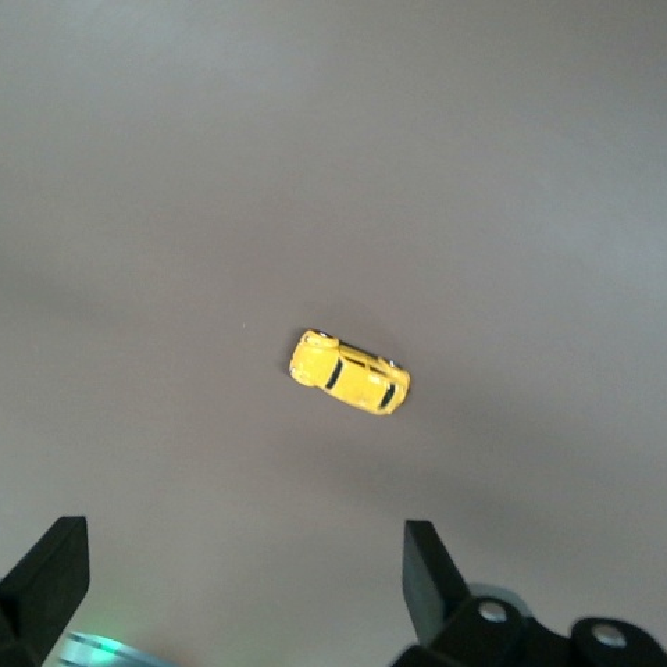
Query: Could you tell me the width of the yellow beetle car?
Options: 0.9 inches | 1.8 inches
Result: 1.8 inches
Query: Estimate the camera's range to the yellow beetle car.
Options: 4.4 inches | 8.8 inches | 17.6 inches
Result: 17.6 inches
Query: How long is the yellow beetle car at its longest point?
Options: 2.4 inches | 4.1 inches | 7.0 inches | 12.0 inches
Result: 4.1 inches
